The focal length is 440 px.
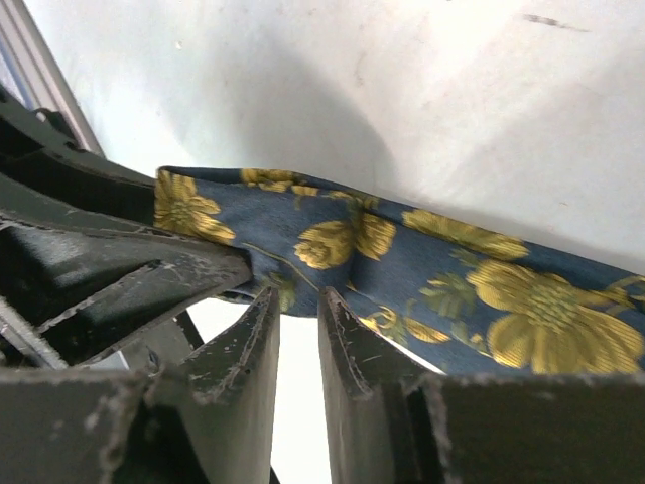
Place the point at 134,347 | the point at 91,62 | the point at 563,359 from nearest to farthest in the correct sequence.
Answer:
the point at 563,359 < the point at 91,62 < the point at 134,347

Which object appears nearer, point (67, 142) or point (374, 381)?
point (374, 381)

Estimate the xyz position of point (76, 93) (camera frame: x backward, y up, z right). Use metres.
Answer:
(-0.333, 0.119, -0.196)

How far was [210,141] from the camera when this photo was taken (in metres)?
0.24

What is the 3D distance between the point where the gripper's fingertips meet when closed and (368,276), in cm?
3.6

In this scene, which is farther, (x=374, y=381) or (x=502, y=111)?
(x=502, y=111)

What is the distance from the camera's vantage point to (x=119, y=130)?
0.30 metres

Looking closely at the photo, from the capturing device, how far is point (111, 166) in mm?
183

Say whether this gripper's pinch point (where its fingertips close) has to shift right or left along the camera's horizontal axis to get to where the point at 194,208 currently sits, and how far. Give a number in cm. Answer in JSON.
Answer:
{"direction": "left", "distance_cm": 4.0}

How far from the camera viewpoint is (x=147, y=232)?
0.520 ft

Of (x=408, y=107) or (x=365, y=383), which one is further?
(x=408, y=107)

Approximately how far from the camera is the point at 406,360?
3.34 inches

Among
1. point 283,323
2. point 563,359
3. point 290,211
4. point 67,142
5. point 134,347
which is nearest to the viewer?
point 563,359

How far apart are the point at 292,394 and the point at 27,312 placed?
146mm

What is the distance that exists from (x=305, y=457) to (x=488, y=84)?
8.59 inches

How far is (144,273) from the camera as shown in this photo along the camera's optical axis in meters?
0.16

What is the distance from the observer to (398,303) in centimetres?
16.5

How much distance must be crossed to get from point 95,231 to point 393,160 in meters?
0.11

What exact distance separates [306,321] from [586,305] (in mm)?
129

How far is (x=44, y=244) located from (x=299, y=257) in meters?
0.09

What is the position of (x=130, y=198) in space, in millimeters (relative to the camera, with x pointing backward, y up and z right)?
(-182, 19, -83)

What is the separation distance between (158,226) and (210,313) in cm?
12.2

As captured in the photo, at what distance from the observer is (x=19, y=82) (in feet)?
1.31

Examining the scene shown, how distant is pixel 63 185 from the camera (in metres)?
0.17

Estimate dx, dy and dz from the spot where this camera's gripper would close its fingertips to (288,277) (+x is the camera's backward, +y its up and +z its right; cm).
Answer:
(-1.7, 0.4, -0.4)

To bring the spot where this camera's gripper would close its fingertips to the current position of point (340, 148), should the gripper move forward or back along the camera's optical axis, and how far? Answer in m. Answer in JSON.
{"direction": "forward", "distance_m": 0.034}

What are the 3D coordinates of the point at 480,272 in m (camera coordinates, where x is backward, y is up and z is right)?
(-0.146, -0.010, 0.052)
